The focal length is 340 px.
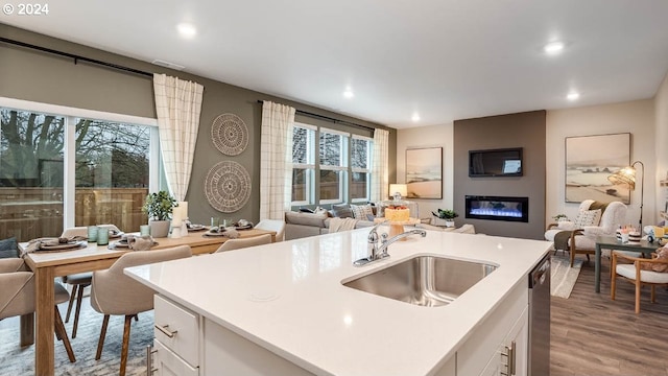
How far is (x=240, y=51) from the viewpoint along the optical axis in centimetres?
367

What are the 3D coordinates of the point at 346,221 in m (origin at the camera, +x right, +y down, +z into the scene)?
(0.16, 0.45, 4.44)

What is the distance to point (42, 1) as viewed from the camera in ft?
8.75

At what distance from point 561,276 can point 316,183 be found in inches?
158

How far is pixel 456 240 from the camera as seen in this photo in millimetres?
2092

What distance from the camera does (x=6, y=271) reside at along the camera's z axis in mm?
2271

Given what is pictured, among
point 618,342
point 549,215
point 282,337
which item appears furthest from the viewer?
point 549,215

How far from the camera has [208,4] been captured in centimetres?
270

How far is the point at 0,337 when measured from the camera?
2629 millimetres

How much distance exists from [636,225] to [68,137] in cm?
830

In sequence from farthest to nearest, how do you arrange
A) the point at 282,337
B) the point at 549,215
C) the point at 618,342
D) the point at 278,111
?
the point at 549,215 → the point at 278,111 → the point at 618,342 → the point at 282,337

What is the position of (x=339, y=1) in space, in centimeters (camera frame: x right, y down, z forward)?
(5, -146, 264)

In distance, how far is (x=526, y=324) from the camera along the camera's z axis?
1515mm

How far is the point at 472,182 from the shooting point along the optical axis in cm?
738

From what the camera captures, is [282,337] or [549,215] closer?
[282,337]

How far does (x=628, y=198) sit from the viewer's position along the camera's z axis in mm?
5773

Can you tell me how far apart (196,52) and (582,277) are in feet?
18.0

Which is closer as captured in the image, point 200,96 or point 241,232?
point 241,232

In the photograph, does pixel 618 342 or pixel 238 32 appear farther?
pixel 238 32

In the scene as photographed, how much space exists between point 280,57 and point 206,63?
0.91 metres

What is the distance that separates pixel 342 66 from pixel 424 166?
4.65 meters

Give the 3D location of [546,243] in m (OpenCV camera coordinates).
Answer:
(1.27, 0.33, 2.02)

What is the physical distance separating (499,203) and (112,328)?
684cm
